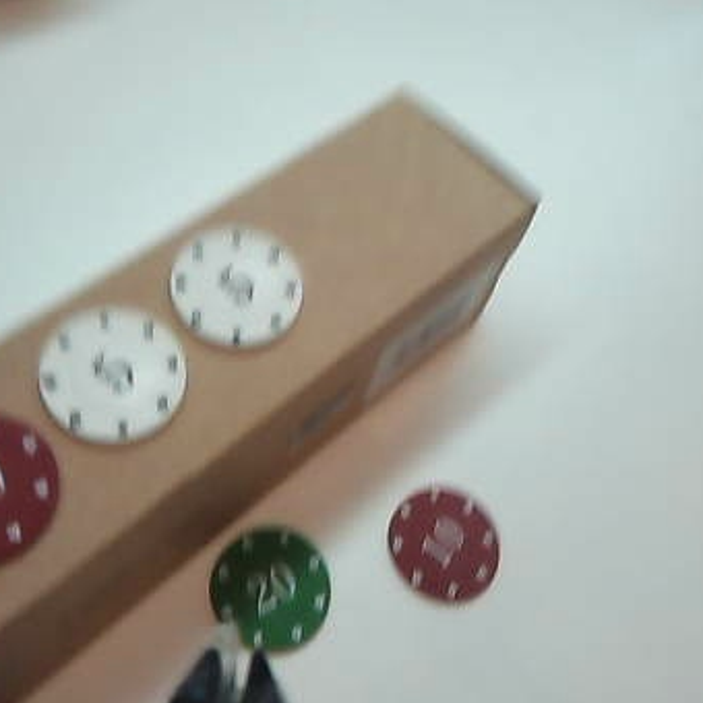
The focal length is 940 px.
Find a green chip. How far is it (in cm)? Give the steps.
Pixel: (269, 590)
Edge pixels: (236, 542), (308, 638)
Span in the image = √((308 − 236)² + (638 − 542)²) = 120 px
True span ≈ 3.7 cm
Depth = focal length × true span / span in the image = 940 × 3.7 / 120 = 29.0 cm
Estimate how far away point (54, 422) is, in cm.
24.3
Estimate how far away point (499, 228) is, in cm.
30.4
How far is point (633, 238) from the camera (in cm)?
40.5
